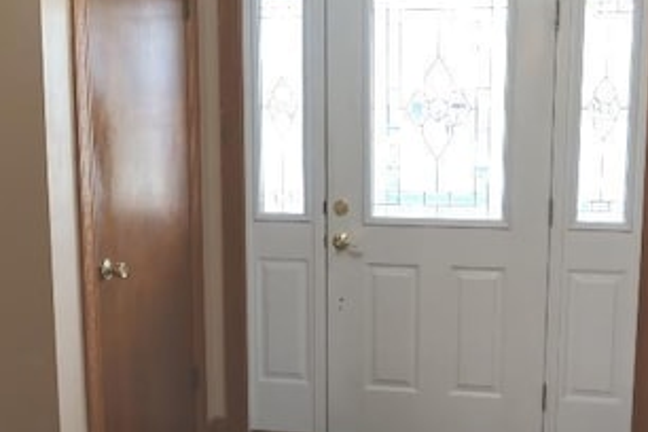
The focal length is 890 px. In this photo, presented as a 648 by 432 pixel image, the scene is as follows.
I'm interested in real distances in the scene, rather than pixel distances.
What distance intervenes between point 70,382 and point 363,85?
162cm

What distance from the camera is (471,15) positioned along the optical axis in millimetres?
3463

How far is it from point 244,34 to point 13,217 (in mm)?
1398

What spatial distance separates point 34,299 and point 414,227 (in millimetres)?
1576

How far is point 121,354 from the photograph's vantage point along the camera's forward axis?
9.91 ft

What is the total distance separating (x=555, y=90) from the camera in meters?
3.41

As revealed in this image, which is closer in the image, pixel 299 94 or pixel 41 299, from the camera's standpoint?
pixel 41 299

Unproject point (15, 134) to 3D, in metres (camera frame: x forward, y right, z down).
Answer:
(2.57, -0.87, -0.23)

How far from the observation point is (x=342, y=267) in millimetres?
3702

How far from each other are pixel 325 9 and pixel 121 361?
1.58 m

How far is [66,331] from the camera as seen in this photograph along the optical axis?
2.68 m

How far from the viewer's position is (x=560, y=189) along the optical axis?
11.3 feet

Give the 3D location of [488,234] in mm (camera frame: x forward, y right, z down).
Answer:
(3540, 659, 73)

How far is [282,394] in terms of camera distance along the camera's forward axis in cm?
383

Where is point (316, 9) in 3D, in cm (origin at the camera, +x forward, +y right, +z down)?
(358, -3, -82)

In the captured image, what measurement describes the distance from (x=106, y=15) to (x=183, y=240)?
1.00 metres

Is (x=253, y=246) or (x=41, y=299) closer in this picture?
(x=41, y=299)

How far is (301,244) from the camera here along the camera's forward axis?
3727mm

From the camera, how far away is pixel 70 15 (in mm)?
2670

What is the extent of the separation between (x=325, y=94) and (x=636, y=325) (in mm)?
1540

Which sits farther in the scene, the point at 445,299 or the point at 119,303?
the point at 445,299
